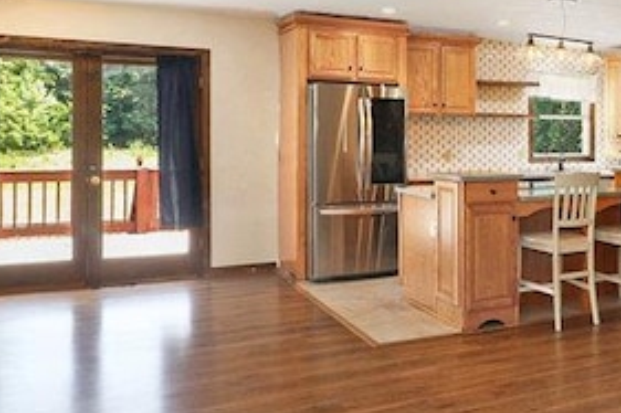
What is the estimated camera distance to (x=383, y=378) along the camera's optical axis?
376 centimetres

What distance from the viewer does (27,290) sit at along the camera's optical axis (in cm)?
643

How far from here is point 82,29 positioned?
6.28 meters

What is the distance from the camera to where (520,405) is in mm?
3258

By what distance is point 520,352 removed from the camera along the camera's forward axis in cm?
404

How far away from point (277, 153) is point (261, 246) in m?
0.92

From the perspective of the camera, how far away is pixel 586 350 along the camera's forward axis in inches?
158

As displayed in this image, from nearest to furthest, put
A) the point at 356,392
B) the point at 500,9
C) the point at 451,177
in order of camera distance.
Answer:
1. the point at 356,392
2. the point at 451,177
3. the point at 500,9

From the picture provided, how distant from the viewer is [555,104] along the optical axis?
785 centimetres

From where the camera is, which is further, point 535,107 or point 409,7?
point 535,107

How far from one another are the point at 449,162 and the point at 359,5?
236cm

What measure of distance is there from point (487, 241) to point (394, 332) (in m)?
0.87

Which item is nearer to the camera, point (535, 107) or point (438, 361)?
point (438, 361)

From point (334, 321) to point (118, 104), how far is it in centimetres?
297

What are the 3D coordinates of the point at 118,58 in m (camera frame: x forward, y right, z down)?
(6.45, -1.65, -1.34)

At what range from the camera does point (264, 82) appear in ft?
22.2

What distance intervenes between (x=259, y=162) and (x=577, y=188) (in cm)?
330

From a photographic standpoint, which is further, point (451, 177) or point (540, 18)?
point (540, 18)

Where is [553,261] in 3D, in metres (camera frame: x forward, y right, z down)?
(4.60, 1.73, 0.40)

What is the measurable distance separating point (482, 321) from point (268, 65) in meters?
3.46

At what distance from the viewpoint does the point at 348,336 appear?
4609 millimetres

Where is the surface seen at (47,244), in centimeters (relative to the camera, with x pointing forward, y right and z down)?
(661, -221, 30)

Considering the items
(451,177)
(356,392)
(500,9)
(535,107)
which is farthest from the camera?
(535,107)
